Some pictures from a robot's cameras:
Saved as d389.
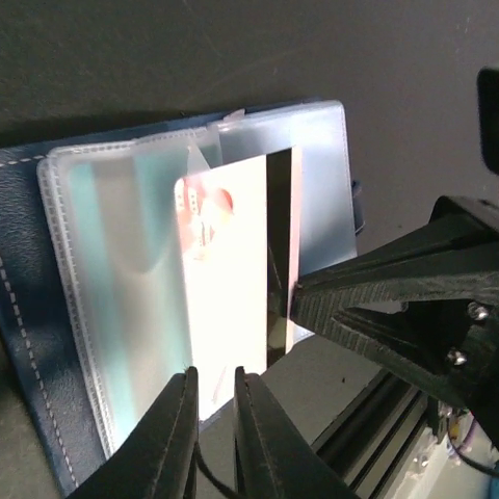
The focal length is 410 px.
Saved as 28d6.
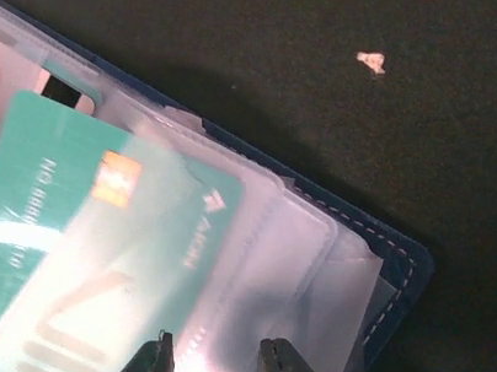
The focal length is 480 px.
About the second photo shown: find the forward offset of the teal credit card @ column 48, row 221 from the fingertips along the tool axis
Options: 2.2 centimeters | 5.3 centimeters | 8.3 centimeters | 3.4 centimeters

2.2 centimeters

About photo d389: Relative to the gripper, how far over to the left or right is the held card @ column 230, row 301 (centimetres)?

right: 0.4 centimeters

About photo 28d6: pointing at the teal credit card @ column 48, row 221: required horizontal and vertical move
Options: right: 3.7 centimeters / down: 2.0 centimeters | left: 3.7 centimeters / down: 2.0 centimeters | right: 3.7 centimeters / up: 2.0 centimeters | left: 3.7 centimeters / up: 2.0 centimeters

left: 3.7 centimeters / up: 2.0 centimeters

